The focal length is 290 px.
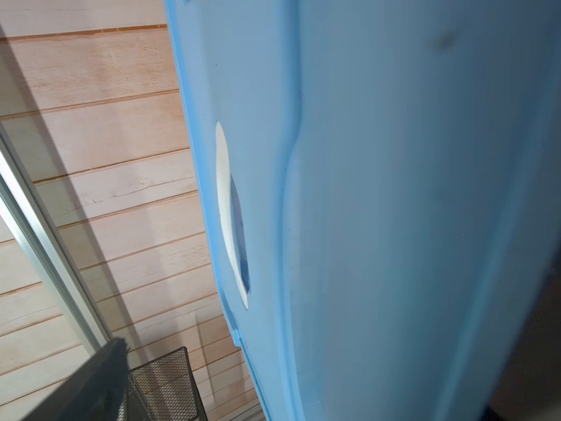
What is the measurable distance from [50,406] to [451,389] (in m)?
0.095

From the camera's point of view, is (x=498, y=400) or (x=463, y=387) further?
(x=498, y=400)

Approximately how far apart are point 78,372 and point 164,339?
0.539 meters

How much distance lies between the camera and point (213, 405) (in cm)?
75.5

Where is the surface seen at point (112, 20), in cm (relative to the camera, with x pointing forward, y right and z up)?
(27.0, -17.4, 18.5)

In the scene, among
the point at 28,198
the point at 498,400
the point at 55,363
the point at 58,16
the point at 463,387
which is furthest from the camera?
the point at 55,363

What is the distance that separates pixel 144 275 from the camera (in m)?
0.453

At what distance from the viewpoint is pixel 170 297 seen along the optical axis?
1.650 feet

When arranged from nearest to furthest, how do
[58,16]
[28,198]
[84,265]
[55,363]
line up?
1. [58,16]
2. [28,198]
3. [84,265]
4. [55,363]

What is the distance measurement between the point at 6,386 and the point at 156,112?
0.487 m

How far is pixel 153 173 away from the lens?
1.227ft

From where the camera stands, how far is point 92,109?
0.994 ft

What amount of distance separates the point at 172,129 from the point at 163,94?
0.141 ft

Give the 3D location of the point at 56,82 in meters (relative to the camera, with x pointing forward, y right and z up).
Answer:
(0.275, -0.238, 0.127)

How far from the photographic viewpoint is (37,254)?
316 millimetres

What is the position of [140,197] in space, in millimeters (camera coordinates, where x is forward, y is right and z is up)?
(383, -197, 17)

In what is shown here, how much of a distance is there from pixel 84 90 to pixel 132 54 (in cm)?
6.5

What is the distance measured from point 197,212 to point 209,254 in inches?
3.47

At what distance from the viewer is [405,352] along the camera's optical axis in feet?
0.254

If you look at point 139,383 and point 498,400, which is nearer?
point 498,400

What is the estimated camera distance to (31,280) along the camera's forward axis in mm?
374

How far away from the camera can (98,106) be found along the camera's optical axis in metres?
0.304
